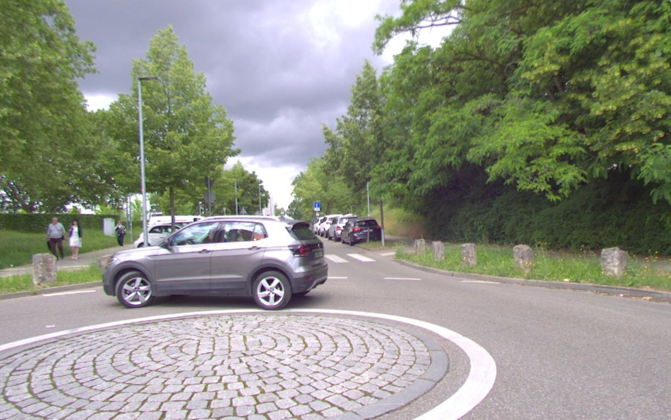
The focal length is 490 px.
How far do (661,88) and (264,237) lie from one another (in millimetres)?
8361

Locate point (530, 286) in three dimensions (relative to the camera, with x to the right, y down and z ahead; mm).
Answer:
(3937, 1503, 9732)

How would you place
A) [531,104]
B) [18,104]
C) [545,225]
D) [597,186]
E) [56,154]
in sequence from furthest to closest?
[56,154], [18,104], [545,225], [597,186], [531,104]

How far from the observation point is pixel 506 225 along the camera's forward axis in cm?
1870

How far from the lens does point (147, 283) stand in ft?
29.5

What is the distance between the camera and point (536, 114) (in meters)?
12.5

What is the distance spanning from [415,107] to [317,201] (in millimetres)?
32470

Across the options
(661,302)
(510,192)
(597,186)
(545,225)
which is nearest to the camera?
(661,302)

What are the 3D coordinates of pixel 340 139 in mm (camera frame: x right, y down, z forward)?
(278, -3295, 23741)

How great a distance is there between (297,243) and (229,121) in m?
13.9

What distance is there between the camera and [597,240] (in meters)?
14.1

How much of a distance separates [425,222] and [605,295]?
1991 cm

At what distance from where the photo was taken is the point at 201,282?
28.4ft

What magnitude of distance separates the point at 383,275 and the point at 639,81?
732 cm

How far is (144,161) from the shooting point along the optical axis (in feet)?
65.7

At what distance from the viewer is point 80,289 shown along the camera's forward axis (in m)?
11.1

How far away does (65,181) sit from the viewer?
42.9 m

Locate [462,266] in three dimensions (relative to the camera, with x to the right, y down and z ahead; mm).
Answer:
(3343, 1450, 12773)

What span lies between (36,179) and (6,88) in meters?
25.9

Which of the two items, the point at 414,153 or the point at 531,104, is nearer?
the point at 531,104

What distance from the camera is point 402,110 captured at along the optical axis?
75.2 feet

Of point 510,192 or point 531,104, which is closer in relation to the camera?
point 531,104

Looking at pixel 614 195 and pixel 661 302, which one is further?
pixel 614 195
